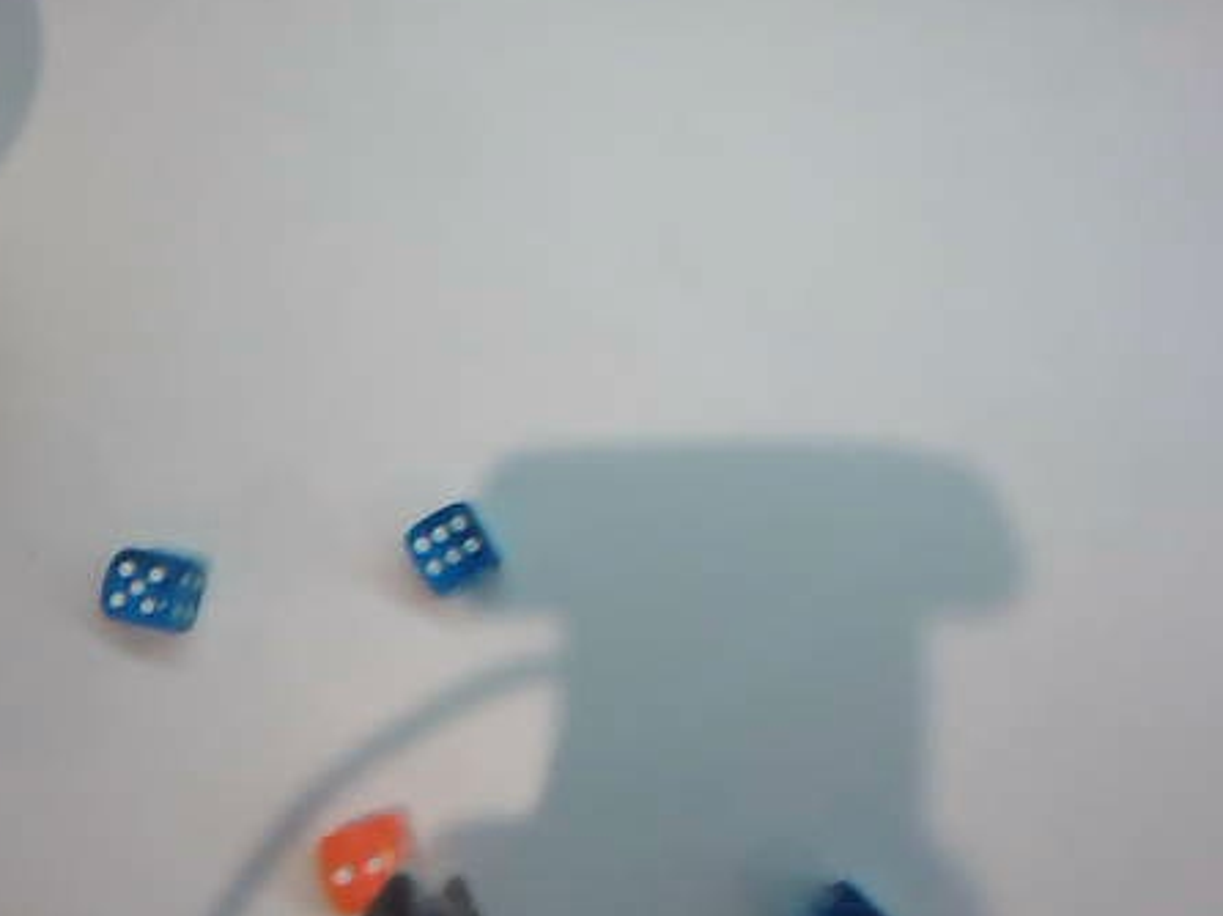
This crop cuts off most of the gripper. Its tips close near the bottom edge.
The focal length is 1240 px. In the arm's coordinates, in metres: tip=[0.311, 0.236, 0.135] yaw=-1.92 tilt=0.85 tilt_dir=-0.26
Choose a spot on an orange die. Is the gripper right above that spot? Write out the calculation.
Orange die: at (366, 851)
Going straight down, the gripper lands at: (552, 825)
Error right in the picture ~ -0.025 m
Error up in the picture ~ -0.004 m
Picture right, in the arm's axes = (cos(yaw), sin(yaw)) = (cos(-1.92), sin(-1.92)) = (-0.342, -0.940)
Picture up, in the arm's axes = (-sin(yaw), cos(yaw)) = (0.940, -0.342)
Move = error right * picture right + error up * picture up = -0.025 * (-0.342, -0.940) + (-0.004) * (0.940, -0.342) = (0.005, 0.025) m
Goal = tip + move = (0.311, 0.236) + (0.005, 0.025) = (0.316, 0.261) m
Length of the move = sqrt(0.005**2 + 0.025**2) = 0.025 m
Lined up (within 0.02 m)? 0.025 >= 0.02, so no
